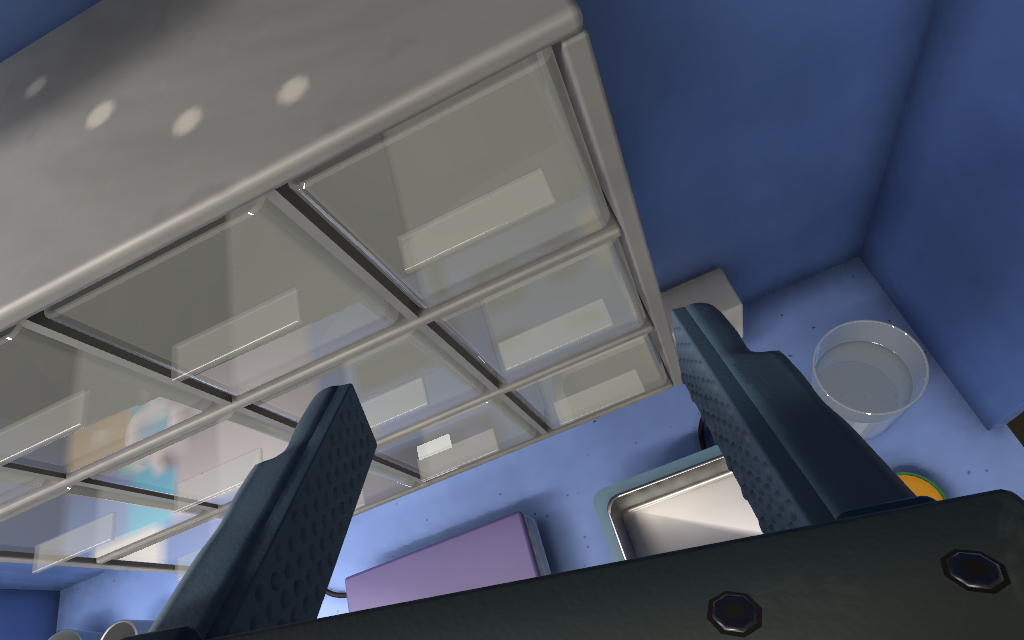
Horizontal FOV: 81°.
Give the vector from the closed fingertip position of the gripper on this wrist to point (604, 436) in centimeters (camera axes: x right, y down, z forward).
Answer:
(10.7, 12.1, 54.6)

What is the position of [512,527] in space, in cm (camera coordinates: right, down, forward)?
(0.1, 21.9, 63.0)

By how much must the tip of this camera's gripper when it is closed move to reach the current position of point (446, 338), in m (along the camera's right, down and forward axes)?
(-0.032, -0.007, 0.130)

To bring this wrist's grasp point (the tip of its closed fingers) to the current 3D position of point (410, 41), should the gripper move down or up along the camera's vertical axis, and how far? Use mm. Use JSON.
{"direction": "up", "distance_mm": 96}

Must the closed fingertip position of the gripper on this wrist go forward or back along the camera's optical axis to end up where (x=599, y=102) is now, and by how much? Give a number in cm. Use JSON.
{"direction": "forward", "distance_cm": 3.1}

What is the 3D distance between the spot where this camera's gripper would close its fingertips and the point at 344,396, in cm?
4.3

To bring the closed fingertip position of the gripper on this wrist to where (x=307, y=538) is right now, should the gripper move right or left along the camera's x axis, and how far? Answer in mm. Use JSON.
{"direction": "left", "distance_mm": 39}

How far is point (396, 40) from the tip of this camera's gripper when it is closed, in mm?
106

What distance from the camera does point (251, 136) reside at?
180mm

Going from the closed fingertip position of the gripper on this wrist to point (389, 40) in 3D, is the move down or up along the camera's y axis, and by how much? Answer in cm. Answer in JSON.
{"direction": "up", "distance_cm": 9.8}

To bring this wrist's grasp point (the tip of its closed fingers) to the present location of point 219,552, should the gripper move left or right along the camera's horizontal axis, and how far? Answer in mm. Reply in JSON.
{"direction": "left", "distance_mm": 51}

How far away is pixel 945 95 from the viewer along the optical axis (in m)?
0.429

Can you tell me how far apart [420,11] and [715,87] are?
29.4cm

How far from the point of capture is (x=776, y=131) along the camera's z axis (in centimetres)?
46.5

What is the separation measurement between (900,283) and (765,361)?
616 millimetres

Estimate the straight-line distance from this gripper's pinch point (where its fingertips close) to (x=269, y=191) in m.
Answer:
0.094

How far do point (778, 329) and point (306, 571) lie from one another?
0.667 metres

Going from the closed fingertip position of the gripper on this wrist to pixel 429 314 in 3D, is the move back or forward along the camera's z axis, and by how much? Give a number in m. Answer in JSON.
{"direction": "forward", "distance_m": 0.103}

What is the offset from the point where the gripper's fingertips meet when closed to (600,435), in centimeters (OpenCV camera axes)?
(10.3, 12.0, 54.8)

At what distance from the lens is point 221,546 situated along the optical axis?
0.102m
